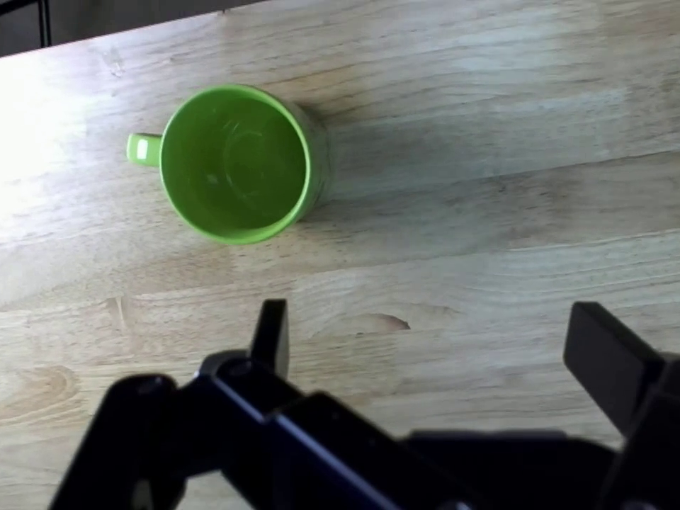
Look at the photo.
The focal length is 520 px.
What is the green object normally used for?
Holding drinks
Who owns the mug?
Can't tell from the photo
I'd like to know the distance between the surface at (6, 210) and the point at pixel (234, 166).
191 mm
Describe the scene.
A green mug stands on a light wooden surface, with its handle pointing left. The dark fingers of a gripper are visible along the bottom of the view. Bright light reflects off the wood on the left side.
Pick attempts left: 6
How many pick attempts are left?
6 attempts
